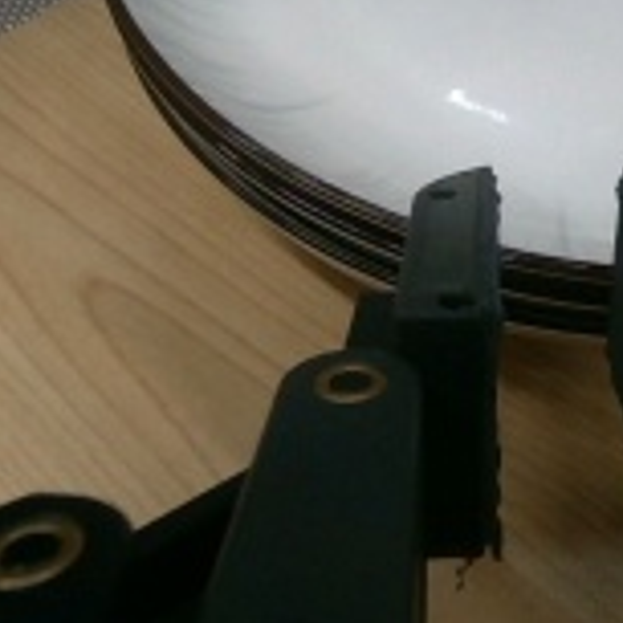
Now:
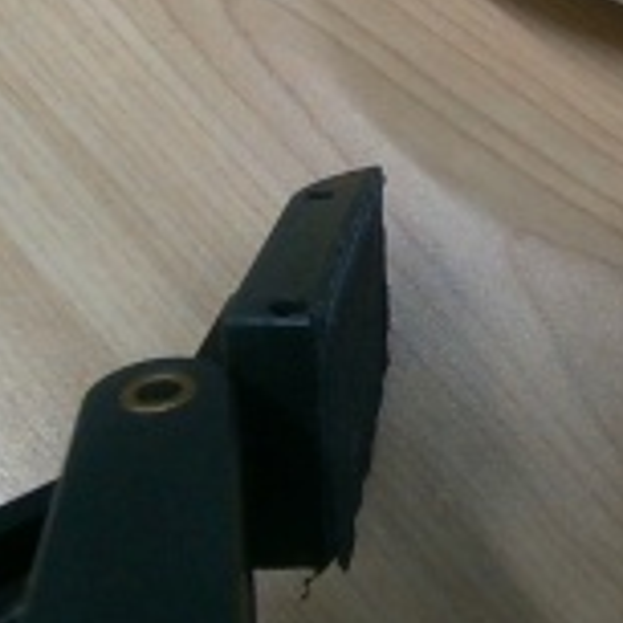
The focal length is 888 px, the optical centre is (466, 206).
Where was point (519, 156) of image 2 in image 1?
hidden
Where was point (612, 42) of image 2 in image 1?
hidden
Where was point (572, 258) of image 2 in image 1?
hidden
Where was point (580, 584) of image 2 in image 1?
out of view
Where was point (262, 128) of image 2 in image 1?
[117, 421]
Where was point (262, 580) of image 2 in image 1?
on the gripper
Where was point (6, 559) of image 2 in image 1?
on the gripper
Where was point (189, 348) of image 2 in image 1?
out of view
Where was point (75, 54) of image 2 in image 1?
out of view
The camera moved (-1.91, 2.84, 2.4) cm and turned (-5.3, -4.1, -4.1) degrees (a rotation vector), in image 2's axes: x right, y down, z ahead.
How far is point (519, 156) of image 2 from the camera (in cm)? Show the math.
Same point in image 1: hidden, so can't triangulate
Depth by eye ≈ 12.5 cm
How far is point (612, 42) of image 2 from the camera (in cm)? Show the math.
Same point in image 1: hidden, so can't triangulate
Depth by eye ≈ 13.6 cm
